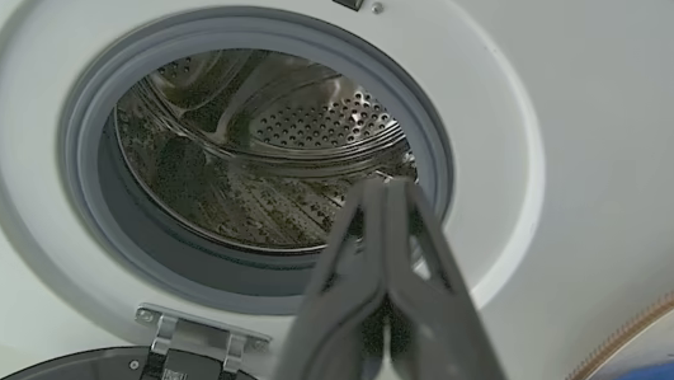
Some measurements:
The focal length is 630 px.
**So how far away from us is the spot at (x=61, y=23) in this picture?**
462 millimetres

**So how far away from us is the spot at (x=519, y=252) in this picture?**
574 millimetres

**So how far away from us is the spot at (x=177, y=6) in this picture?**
455 millimetres

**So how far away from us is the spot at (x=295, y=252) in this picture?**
709 millimetres

